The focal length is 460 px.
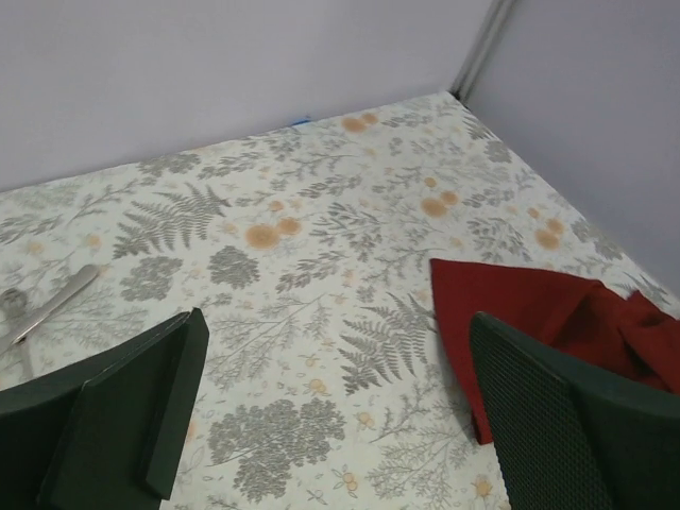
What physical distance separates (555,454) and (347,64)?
70.0 centimetres

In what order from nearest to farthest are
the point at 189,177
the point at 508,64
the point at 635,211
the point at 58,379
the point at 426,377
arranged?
the point at 58,379 → the point at 426,377 → the point at 189,177 → the point at 635,211 → the point at 508,64

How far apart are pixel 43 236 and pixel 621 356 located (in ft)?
2.293

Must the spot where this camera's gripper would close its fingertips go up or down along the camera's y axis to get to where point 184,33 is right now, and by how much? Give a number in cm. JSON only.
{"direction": "up", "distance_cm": 27.2}

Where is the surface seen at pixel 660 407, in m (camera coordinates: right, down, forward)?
(0.049, 0.023, 0.068)

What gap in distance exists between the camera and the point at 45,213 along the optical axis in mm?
527

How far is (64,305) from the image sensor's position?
0.464 metres

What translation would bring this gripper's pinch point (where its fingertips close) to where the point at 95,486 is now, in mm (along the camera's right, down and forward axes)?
(-43, 22, -66)

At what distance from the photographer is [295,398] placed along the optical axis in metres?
0.459

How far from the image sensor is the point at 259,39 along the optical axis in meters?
0.581

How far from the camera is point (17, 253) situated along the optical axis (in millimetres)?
489

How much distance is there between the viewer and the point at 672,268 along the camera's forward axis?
73.2 cm

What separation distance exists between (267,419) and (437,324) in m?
0.231

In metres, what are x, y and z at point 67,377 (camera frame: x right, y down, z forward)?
(-0.054, 0.024, 0.089)

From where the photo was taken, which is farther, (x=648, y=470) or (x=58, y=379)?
(x=58, y=379)

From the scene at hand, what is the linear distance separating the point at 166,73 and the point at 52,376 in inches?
21.02

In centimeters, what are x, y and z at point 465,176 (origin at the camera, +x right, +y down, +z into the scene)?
(20.4, -12.6, 74.1)

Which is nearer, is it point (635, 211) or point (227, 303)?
point (227, 303)

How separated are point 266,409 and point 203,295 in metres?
0.145

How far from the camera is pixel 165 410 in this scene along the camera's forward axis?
115 millimetres

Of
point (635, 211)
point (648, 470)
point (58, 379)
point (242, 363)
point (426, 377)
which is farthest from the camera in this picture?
point (635, 211)

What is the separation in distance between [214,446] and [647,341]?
0.535 m

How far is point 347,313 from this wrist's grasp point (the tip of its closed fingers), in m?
0.389

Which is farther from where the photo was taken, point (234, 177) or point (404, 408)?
point (234, 177)

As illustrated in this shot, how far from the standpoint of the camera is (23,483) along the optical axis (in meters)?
0.065

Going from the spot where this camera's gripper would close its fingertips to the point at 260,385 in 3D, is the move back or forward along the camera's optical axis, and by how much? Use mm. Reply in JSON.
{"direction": "forward", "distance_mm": 311}

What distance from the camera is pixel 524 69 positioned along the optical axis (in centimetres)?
81.7
